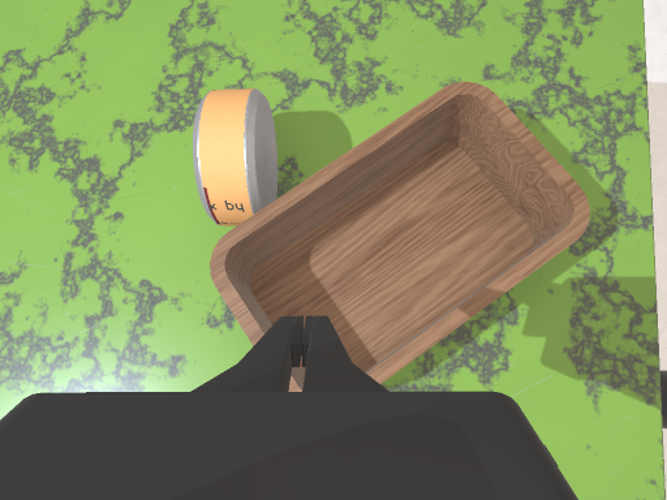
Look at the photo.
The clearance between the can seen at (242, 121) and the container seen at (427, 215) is 0.2 inches.
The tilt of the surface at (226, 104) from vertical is 68°.
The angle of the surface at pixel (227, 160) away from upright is 64°.
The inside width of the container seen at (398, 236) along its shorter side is 3.8 inches.
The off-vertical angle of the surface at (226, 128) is 89°.
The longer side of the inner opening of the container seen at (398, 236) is 7.0 inches.
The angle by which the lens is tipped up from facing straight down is 14°.
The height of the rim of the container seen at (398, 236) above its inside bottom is 2.4 inches.
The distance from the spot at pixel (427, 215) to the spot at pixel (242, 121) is 5.4 inches.
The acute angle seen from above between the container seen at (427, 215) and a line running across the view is 35°.
